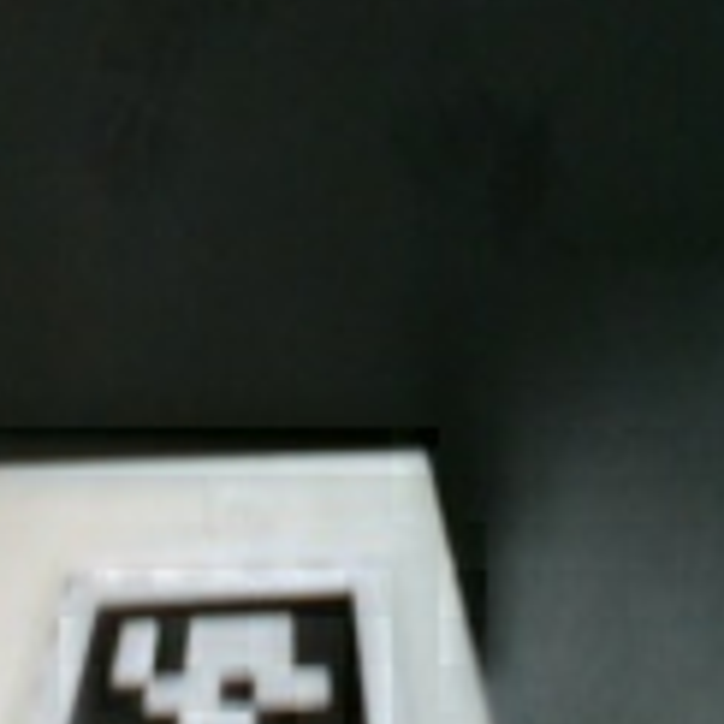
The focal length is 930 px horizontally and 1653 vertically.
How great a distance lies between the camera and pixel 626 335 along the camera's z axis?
9.3cm

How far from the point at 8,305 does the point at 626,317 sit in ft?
0.196

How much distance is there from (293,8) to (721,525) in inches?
2.04

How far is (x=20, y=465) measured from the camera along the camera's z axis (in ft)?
0.299

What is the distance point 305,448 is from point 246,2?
25 mm

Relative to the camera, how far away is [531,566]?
0.317ft

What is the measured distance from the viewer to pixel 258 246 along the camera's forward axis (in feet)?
0.292

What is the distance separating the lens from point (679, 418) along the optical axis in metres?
0.095

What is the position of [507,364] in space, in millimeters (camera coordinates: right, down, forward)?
(14, 0, 93)

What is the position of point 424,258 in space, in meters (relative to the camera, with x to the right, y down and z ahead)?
(0.006, -0.006, 0.090)

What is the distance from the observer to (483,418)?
0.094 metres

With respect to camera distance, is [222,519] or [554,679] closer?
[222,519]

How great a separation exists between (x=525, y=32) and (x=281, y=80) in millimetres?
23

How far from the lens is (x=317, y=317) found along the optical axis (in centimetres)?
9.1

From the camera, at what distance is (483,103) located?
0.088 metres

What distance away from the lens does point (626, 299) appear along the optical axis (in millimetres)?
92

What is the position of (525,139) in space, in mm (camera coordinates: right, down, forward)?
(15, -12, 89)

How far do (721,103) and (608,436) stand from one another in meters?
0.021

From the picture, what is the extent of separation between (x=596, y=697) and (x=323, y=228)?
0.040 meters
